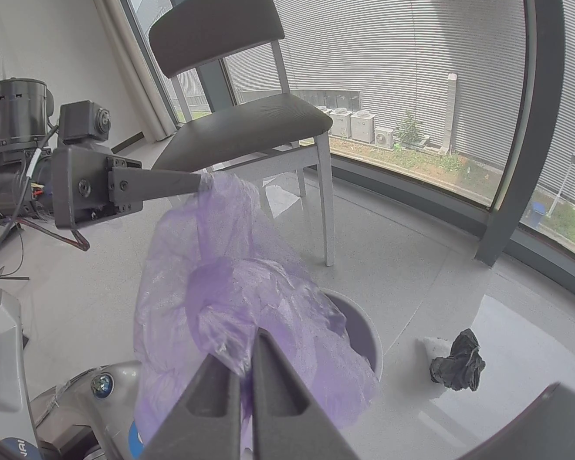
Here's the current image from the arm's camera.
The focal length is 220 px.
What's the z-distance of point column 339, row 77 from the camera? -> 75.3 centimetres
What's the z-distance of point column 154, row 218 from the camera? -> 106.7 centimetres
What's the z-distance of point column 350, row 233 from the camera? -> 76.2 centimetres
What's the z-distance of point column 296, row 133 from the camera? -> 38.2 centimetres
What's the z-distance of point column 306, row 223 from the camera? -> 83.0 centimetres
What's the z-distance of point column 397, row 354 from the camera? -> 47.9 centimetres
